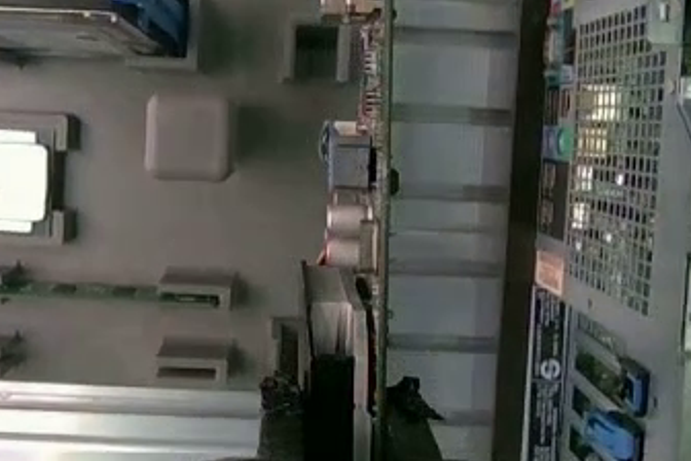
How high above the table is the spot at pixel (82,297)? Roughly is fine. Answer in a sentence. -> It's 27 mm up.
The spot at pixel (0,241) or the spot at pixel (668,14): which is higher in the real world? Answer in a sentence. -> It's the spot at pixel (668,14).
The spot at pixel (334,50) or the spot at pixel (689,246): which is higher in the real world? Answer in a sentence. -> The spot at pixel (689,246) is higher.
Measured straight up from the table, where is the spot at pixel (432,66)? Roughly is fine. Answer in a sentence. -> It's 0 mm up.
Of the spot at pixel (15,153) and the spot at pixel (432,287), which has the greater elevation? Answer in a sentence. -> The spot at pixel (15,153) is higher.
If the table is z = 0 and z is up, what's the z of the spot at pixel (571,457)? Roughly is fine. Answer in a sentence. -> Its height is 31 mm.
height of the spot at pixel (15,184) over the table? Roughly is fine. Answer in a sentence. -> It's 21 mm up.
